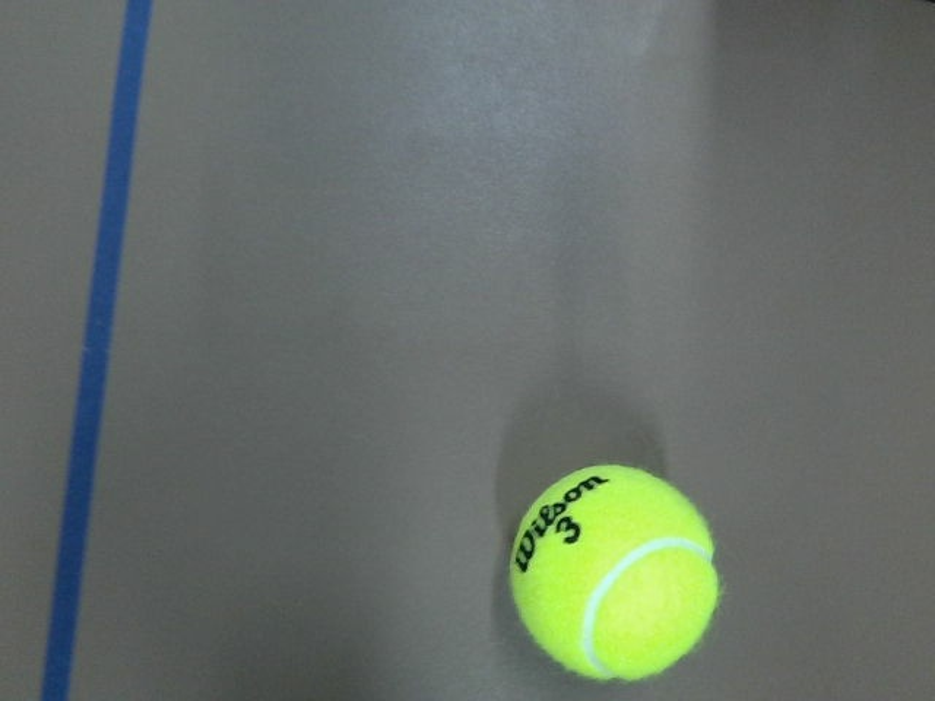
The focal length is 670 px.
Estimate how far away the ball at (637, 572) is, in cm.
23.4
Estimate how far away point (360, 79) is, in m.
0.29
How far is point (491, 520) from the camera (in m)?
0.28
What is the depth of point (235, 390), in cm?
28.2
